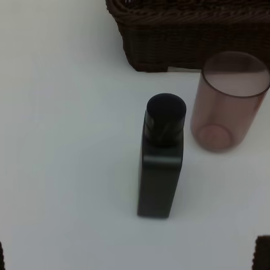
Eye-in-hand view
(1) The mauve cup at pixel <228, 102> or the dark pump bottle at pixel <161, 159>, farther from camera?
1. the dark pump bottle 2. the mauve cup
Solution: 2.
(2) If you measured the mauve cup at pixel <228, 102> with a tape, what would you get along its longest side?
1. 25.7 cm 2. 16.6 cm 3. 6.9 cm 4. 10.7 cm
Solution: 4.
(3) Does the mauve cup at pixel <228, 102> measure wider than 4 cm across?
1. Yes 2. No
Solution: 1.
